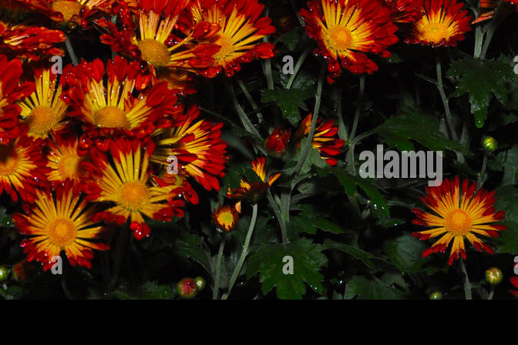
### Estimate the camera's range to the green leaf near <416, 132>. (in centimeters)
That's 72.4 cm.

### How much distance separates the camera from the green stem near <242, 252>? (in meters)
Approximately 0.727 m.

